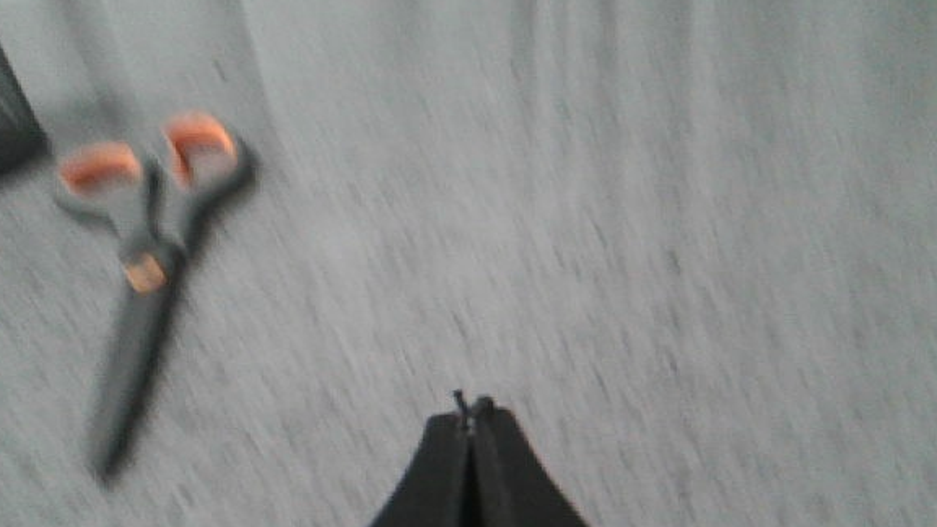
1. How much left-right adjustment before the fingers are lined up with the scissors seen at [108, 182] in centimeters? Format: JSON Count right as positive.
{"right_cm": -15.7}
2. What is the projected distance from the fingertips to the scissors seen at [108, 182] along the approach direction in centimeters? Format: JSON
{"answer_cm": 23.9}
